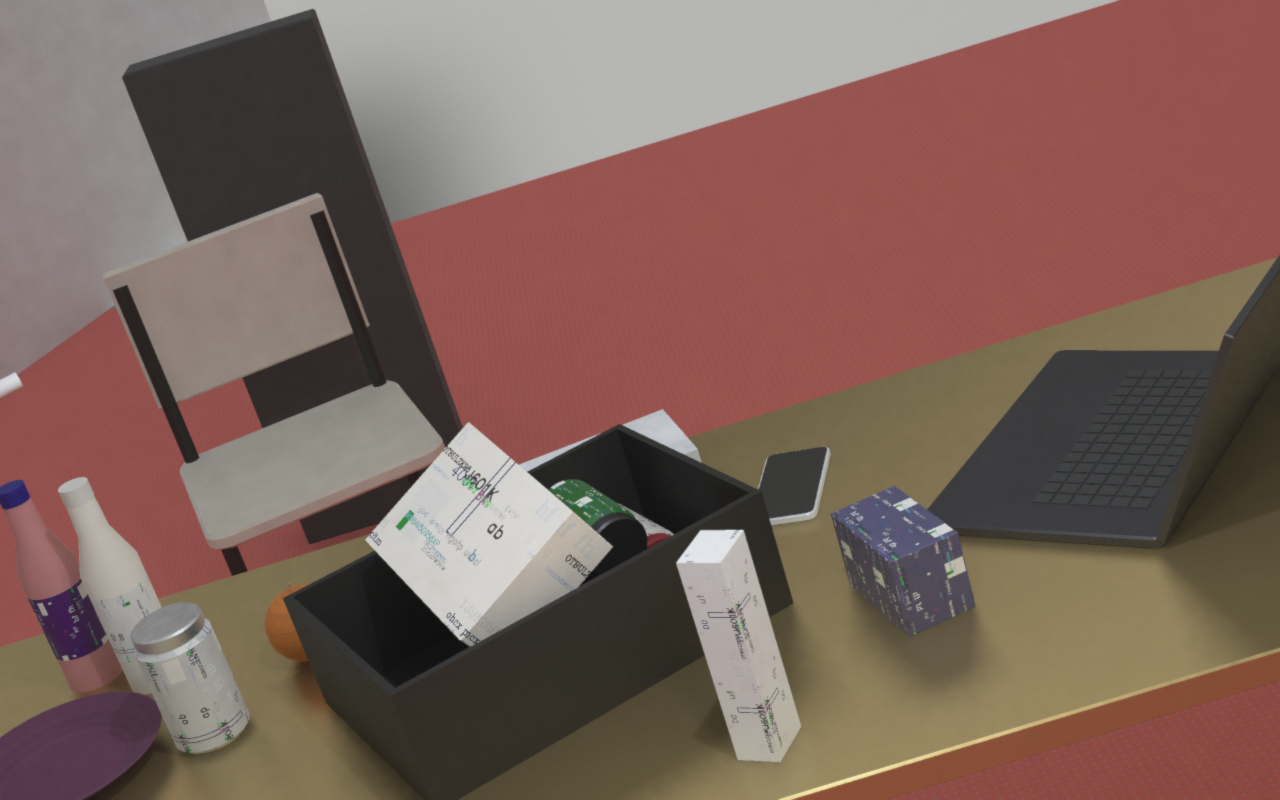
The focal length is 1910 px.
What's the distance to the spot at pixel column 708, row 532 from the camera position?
around 4.9 feet
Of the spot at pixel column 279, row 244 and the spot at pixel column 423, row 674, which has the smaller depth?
the spot at pixel column 423, row 674
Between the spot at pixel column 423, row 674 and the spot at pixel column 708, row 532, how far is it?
around 0.9 feet
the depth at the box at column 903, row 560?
around 5.3 feet
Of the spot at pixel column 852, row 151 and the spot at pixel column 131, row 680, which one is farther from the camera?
the spot at pixel column 852, row 151
